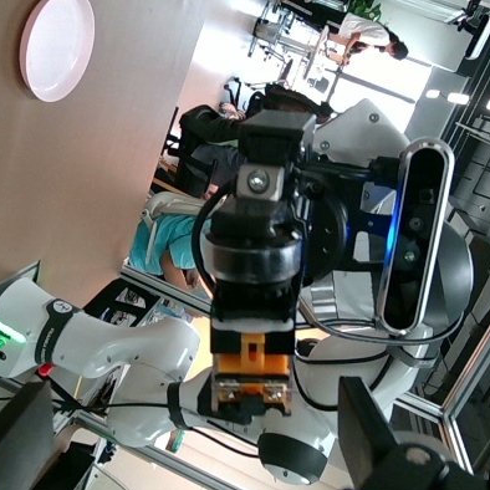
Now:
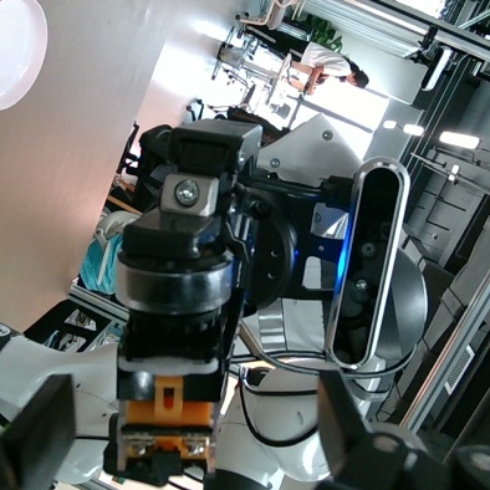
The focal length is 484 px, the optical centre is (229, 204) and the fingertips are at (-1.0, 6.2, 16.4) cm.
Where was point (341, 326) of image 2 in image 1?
[391, 295]
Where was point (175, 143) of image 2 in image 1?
[245, 137]
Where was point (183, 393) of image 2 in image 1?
[264, 347]
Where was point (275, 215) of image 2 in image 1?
[328, 195]
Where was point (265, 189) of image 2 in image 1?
[318, 172]
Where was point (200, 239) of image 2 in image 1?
[274, 221]
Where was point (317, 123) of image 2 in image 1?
[364, 107]
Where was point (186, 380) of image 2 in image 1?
[267, 337]
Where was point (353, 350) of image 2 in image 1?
[403, 315]
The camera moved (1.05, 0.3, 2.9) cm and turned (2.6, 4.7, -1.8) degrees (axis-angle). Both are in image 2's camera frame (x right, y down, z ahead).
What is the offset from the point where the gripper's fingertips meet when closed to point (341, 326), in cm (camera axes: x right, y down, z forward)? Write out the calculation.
In image 1: (391, 295)
Lens distortion: small
With the camera's turn undone = (391, 295) rotated by (-2.6, -4.7, 1.8) degrees = (346, 320)
Disparity in y = 320 - 326 = -6 px, too small to triangulate
Estimated depth ≈ 27.8 cm
Right of the camera = (x - centre x) × depth / focal length = (341 - 229) × 27.8 / 484 = 6.4 cm
Down from the camera = (y - centre y) × depth / focal length = (326 - 204) × 27.8 / 484 = 7.0 cm
From the fingertips = (right, down, depth) - fingertips = (6.4, 7.0, 27.8) - (-1.0, 6.2, 16.4) = (7.4, 0.8, 11.4) cm
Between the fingers? no
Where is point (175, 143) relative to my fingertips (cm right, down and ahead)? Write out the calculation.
In image 1: (245, 137)
Lens distortion: small
With the camera's turn undone = (245, 137) rotated by (-2.6, -4.7, 1.8) degrees = (207, 159)
Disparity in x = 207 - 175 = 32 px
Pixels from centre = 207 - 229 = -22 px
Depth = (focal length × move right - pixels from centre × move ahead) / disparity = (484 × 1.05 - (-22) × 2.9) / 32 = (508.2 - (-63.8)) / 32 = 572 / 32 = 17.9 cm
Right of the camera = (x - centre x) × depth / focal length = (175 - 229) × 17.9 / 484 = -2.0 cm
Down from the camera = (y - centre y) × depth / focal length = (143 - 204) × 17.9 / 484 = -2.3 cm
From the fingertips = (right, down, depth) - fingertips = (-2.0, -2.3, 17.9) - (-1.0, 6.2, 16.4) = (-1.0, -8.5, 1.5) cm
Between the fingers? no
